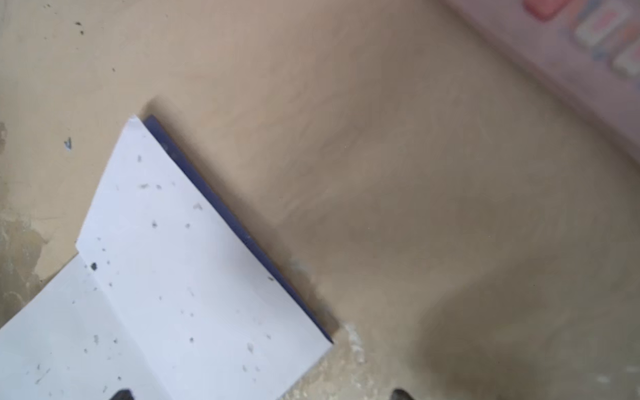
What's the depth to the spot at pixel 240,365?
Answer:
~13.6 centimeters
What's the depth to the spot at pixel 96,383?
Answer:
~16.0 centimeters
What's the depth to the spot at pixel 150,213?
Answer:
~15.3 centimeters
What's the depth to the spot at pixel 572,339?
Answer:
~10.1 centimeters
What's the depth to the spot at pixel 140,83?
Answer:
~16.2 centimeters
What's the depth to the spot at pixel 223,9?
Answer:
~14.3 centimeters
